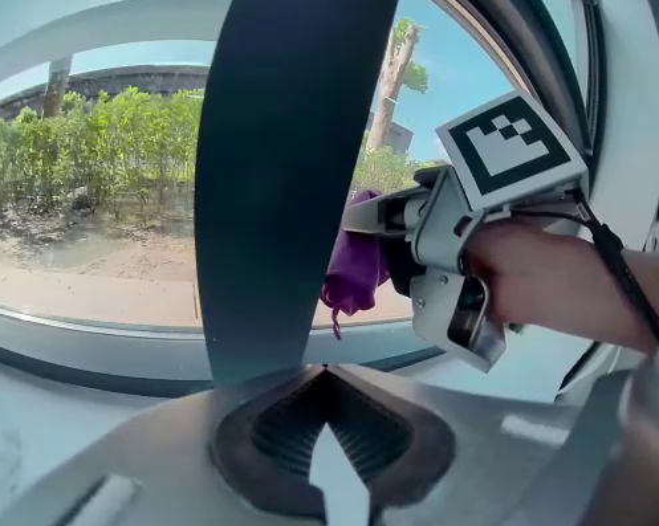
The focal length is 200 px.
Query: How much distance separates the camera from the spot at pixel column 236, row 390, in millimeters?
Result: 71 millimeters from the camera.
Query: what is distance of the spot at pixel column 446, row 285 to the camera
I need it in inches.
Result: The spot at pixel column 446, row 285 sits about 4.5 inches away.
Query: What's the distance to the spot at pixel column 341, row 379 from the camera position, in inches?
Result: Close to 3.4 inches.
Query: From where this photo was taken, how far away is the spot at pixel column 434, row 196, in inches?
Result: Estimated at 4.1 inches.
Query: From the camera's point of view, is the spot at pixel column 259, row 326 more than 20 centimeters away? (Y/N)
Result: N
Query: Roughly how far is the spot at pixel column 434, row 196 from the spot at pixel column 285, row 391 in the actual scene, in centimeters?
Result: 12.5 centimeters
